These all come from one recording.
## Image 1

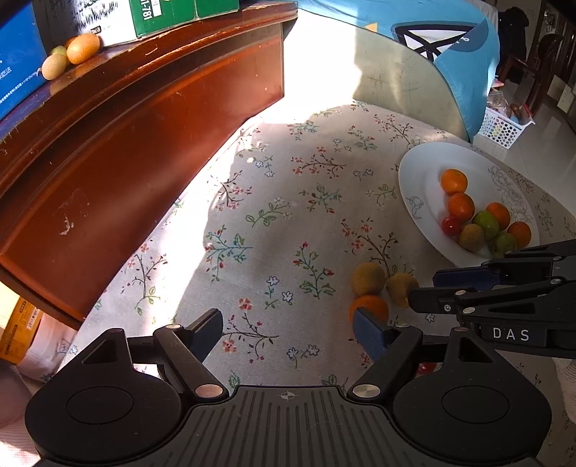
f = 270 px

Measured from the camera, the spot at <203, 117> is 26 centimeters away.
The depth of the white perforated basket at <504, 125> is 82 centimeters.
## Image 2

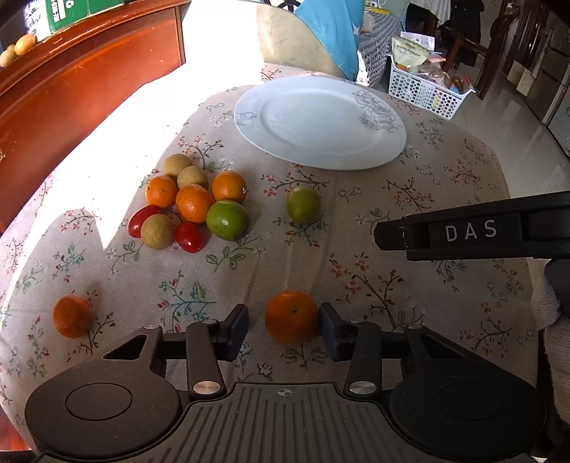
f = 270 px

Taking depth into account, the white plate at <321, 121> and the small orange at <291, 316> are 24 centimeters apart.
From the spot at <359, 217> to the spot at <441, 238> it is 12 centimeters.
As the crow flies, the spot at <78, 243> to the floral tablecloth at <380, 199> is 28 centimeters.
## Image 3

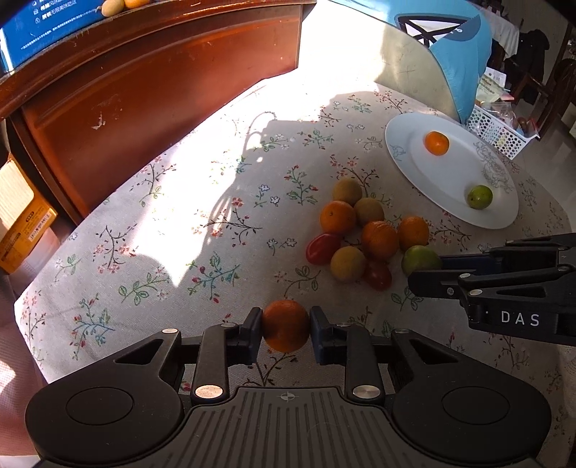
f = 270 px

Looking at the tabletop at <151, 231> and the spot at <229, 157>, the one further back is the spot at <229, 157>.
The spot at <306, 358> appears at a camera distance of 17 centimeters.
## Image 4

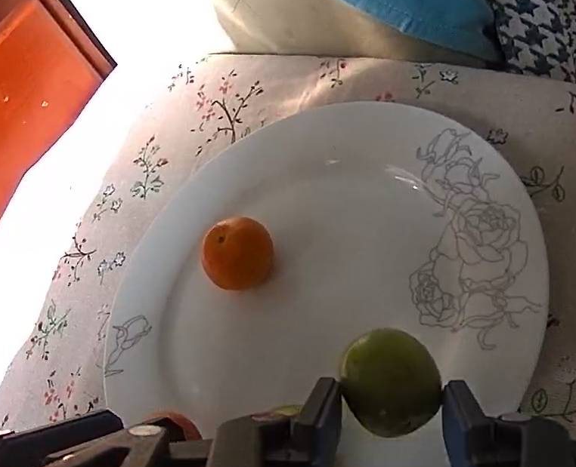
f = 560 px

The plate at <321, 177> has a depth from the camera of 26 centimeters.
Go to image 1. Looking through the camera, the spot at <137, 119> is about 18 centimeters away.
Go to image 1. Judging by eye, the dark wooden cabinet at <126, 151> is 19 centimeters from the camera.
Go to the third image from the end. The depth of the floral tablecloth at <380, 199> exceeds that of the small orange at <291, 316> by 10 centimeters.
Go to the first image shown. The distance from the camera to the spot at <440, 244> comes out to 22 centimeters.
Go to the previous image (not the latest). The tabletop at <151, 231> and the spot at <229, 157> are 11 centimeters apart.
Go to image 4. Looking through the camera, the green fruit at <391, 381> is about 14 centimeters away.
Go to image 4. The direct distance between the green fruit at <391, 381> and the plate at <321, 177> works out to 14 centimeters.
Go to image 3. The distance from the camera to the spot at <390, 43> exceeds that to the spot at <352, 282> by 13 centimeters.
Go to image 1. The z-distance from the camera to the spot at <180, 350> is 8 centimeters.
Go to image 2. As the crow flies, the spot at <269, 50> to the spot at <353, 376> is 47 centimeters.
